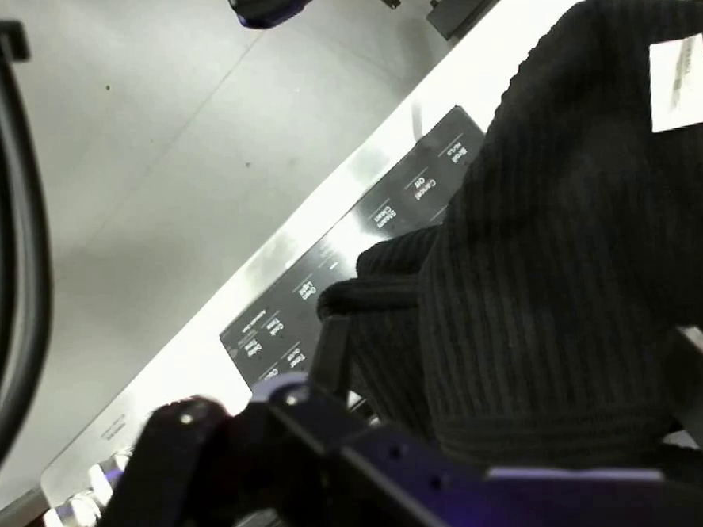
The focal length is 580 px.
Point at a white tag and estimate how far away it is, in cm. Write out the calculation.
Pixel: (683, 83)
Opposite edges: (667, 41), (687, 125)
Size in the image = √((687 - 667)² + (125 - 41)²) = 86 px
Actual size ≈ 3.9 cm
Distance = focal length × actual size / size in the image = 580 × 3.9 / 86 = 26.3 cm
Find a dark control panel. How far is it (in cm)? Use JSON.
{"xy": [403, 193], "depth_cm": 37.8}
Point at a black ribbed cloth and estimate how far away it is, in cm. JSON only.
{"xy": [569, 276], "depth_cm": 24.8}
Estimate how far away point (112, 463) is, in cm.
45.5
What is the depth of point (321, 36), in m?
1.254
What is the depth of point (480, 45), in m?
0.354
